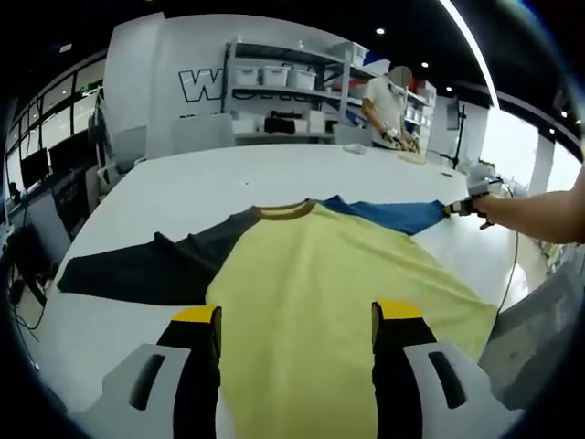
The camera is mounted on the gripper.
Depth reading at the yellow shirt located at <311, 274> in m?
Roughly 0.236m.

From the camera's point of view, is the spot at <443, 209> more than 0.25m away? Yes or no?
Yes.

I need to know which of the spot at <249, 68> and the spot at <315, 372> is farther from the camera.
The spot at <249, 68>.

how far away is the spot at <289, 285> from the camera in this shot
(Unit: m)
Roughly 0.218m.

